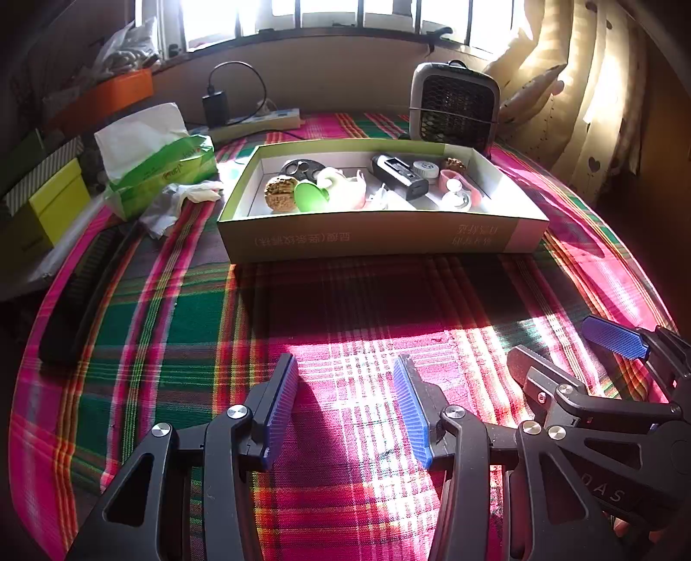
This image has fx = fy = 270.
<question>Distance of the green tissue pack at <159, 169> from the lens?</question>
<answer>0.224 m</answer>
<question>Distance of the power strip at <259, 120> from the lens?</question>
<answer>0.368 m</answer>
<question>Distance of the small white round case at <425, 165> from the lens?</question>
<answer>0.237 m</answer>
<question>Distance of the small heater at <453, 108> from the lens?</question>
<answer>0.253 m</answer>
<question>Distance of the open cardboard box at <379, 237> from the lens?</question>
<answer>0.161 m</answer>
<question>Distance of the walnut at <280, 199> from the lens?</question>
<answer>0.193 m</answer>
